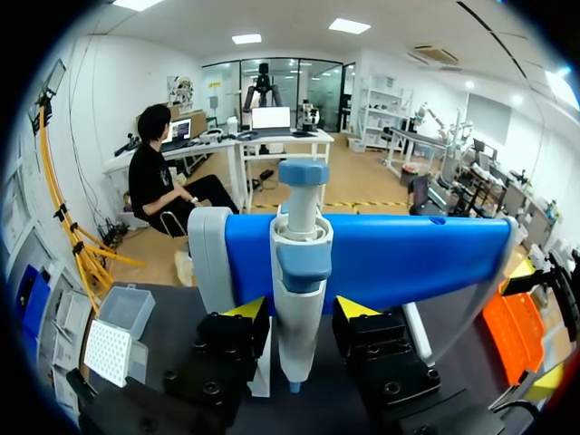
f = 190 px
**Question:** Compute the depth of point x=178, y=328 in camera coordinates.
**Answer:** 27.0 cm

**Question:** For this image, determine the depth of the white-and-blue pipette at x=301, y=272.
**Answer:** 6.8 cm

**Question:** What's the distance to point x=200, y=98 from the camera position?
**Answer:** 385.2 cm

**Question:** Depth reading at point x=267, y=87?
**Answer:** 218.8 cm

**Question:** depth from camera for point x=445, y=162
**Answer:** 198.8 cm

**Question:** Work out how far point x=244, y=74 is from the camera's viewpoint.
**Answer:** 389.5 cm

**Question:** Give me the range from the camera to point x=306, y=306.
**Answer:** 7.9 cm

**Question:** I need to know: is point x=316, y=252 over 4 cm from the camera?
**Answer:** yes

